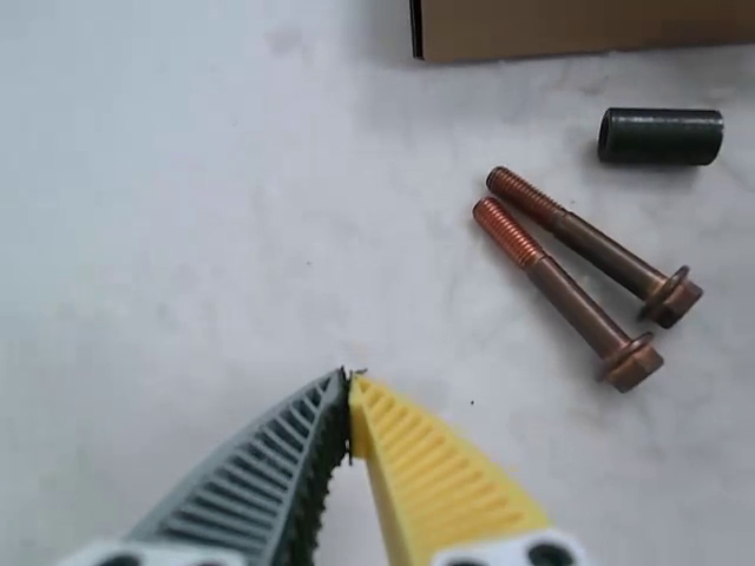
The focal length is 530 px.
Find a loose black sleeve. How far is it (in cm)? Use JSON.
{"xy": [661, 136], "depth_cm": 17.5}
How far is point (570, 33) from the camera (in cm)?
19.8
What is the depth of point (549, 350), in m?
0.17
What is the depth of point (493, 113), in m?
0.20
